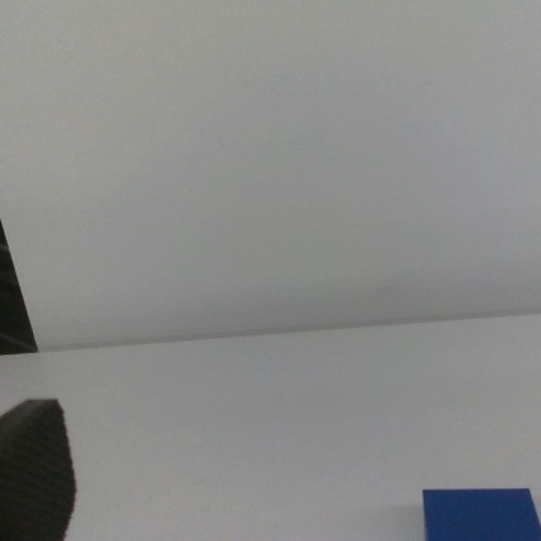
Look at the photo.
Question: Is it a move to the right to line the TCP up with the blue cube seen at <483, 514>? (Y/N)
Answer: Y

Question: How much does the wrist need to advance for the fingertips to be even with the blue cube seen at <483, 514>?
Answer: 15.4 cm more.

